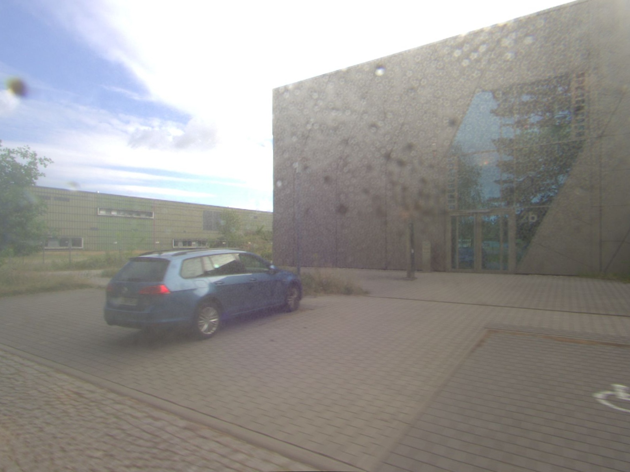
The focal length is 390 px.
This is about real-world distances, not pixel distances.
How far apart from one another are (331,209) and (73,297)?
40.4 ft

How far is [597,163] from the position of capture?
14142 mm

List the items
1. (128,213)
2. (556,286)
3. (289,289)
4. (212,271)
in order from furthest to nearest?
(128,213) → (556,286) → (289,289) → (212,271)

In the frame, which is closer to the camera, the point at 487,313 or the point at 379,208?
the point at 487,313

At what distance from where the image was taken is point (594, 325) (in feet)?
23.0

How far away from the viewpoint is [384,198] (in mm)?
18634

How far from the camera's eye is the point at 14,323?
817 cm

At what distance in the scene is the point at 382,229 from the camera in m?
18.6

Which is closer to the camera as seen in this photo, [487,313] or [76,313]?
[487,313]

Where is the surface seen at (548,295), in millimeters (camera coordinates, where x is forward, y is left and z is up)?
(10412, -6274, -1530)

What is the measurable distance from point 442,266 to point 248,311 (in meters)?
11.9

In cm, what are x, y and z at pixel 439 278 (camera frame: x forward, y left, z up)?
(1474, -474, -155)

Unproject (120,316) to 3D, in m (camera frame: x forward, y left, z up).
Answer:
(6.09, 3.09, -1.23)

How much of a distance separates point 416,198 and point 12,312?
15131mm

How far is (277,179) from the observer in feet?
73.2

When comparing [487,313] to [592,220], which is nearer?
[487,313]

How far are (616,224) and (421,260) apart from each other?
7.09m

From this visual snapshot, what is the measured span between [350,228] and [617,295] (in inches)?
450

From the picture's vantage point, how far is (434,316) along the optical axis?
8008 mm

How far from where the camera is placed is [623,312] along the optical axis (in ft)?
26.3

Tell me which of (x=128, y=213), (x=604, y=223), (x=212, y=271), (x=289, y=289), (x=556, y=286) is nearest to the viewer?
(x=212, y=271)

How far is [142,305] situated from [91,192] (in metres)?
70.0

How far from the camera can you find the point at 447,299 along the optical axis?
10.0 metres
